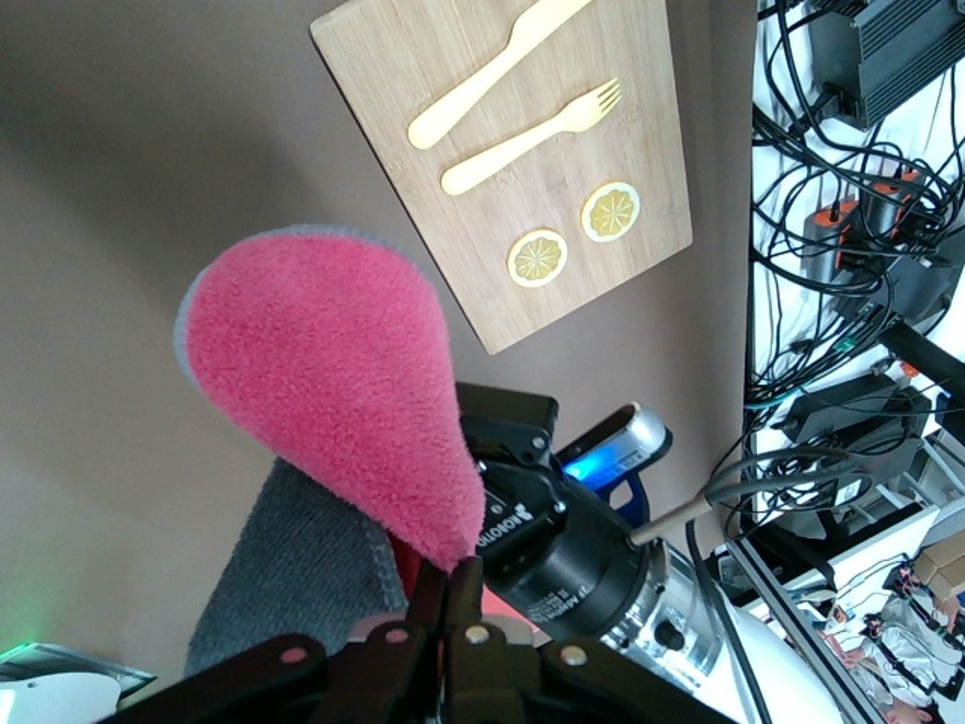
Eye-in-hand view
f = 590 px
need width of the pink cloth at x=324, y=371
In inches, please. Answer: 4 in
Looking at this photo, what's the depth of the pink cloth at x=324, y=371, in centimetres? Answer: 16 cm
